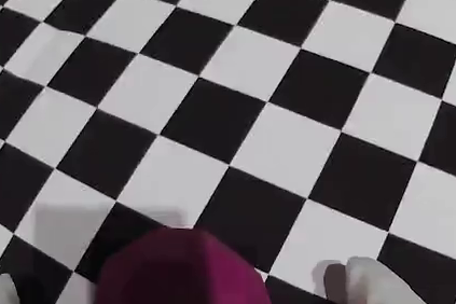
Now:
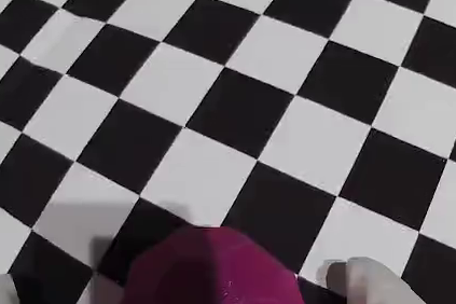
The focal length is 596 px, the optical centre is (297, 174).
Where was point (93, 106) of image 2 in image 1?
[72, 115]
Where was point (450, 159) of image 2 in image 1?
[419, 161]
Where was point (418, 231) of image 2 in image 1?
[387, 231]
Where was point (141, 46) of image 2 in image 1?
[118, 58]
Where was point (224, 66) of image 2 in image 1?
[198, 76]
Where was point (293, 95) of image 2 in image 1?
[265, 102]
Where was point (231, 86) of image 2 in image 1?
[204, 95]
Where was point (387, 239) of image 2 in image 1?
[357, 239]
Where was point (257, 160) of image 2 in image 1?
[228, 165]
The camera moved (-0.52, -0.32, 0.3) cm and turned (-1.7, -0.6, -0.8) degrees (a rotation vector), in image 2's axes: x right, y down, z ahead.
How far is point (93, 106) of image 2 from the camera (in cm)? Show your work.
In image 1: (72, 115)
Lens distortion: too large to triangulate
Depth ≈ 14.4 cm
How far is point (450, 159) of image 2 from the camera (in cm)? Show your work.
In image 1: (419, 161)
Lens distortion: too large to triangulate
Depth ≈ 13.7 cm
